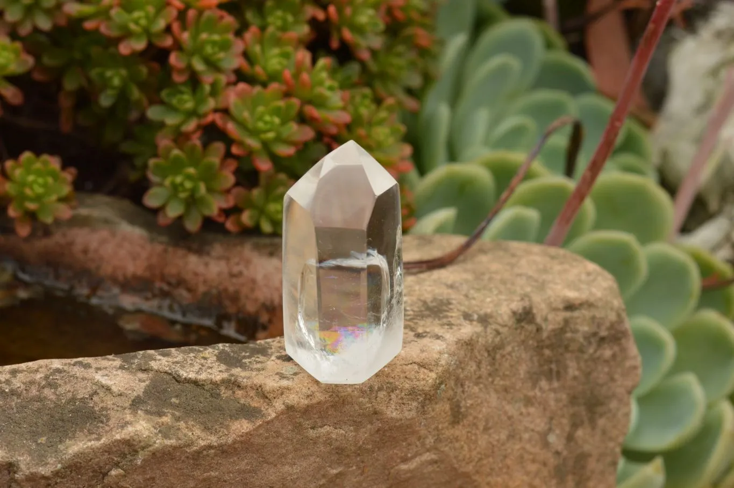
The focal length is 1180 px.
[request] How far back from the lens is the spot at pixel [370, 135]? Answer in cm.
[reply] 38 centimeters.
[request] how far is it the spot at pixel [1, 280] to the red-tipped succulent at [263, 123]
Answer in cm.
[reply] 9 centimeters.
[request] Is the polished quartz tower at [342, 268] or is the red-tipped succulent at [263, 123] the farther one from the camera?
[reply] The red-tipped succulent.
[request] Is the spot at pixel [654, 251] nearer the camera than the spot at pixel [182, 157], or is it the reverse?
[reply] The spot at pixel [182, 157].
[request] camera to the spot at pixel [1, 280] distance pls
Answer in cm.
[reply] 36 centimeters.
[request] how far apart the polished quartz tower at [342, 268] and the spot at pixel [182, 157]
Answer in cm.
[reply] 9 centimeters.
